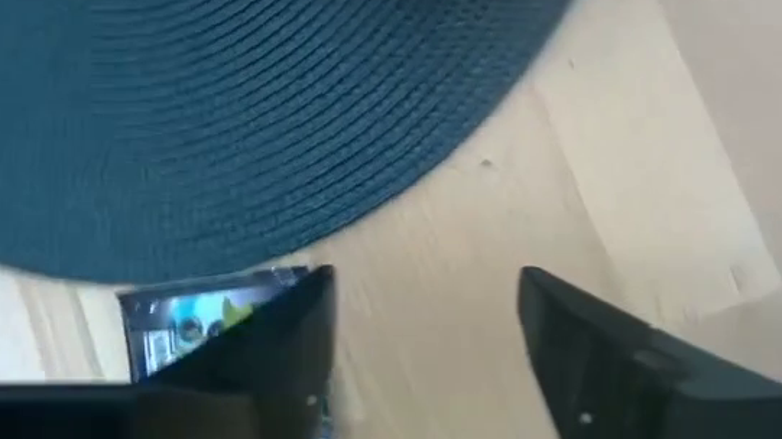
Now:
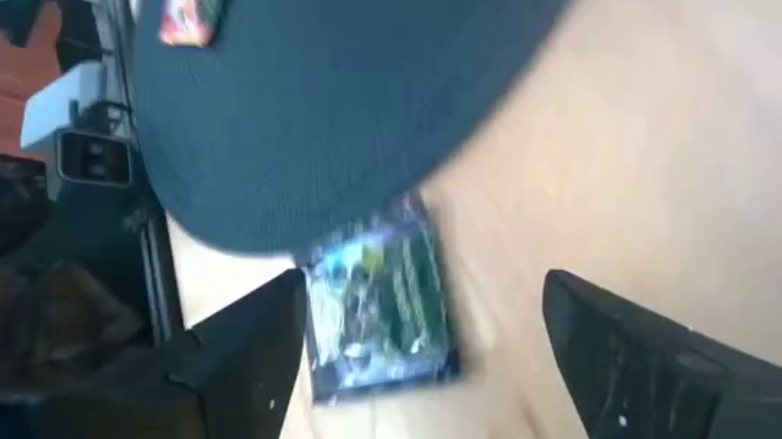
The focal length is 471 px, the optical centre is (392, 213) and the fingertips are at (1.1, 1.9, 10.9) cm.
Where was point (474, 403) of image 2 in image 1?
out of view
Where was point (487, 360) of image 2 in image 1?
[354, 430]
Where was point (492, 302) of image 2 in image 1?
[366, 382]
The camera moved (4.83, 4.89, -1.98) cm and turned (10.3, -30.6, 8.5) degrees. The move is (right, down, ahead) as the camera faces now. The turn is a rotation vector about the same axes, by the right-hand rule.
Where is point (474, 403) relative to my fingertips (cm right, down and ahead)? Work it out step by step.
Match in image 1: out of view, so can't triangulate
Depth by eye ≈ 14.4 cm
Right of the camera = (x - centre x) · depth / focal length = (474 - 392) · 14.4 / 471 = 2.5 cm
Down from the camera = (y - centre y) · depth / focal length = (403 - 213) · 14.4 / 471 = 5.8 cm
Offset = (right, down, depth) - fingertips = (2.5, 5.8, 14.4) - (1.1, 1.9, 10.9) = (1.4, 3.9, 3.5) cm
If I closed now, would that point be between the fingertips? no
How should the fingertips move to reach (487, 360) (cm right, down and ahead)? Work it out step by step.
Match in image 1: (354, 430)
Lens distortion: small
Without the rotation = (354, 430) rotated by (-10.3, 30.6, -8.5) degrees = (685, 568)
Disparity in y = 568 - 360 = 208 px
Pixels from centre = 568 - 213 = 355 px
Depth = (focal length · move down - pixels from centre · move ahead) / disparity = (471 · 4.89 - 355 · (-1.98)) / 208 = (2303.19 - (-702.9)) / 208 = 3006.09 / 208 = 14.5 cm
Right of the camera = (x - centre x) · depth / focal length = (487 - 392) · 14.5 / 471 = 2.9 cm
Down from the camera = (y - centre y) · depth / focal length = (360 - 213) · 14.5 / 471 = 4.5 cm
Offset = (right, down, depth) - fingertips = (2.9, 4.5, 14.5) - (1.1, 1.9, 10.9) = (1.8, 2.6, 3.6) cm
If I closed now, would that point be between the fingertips? no
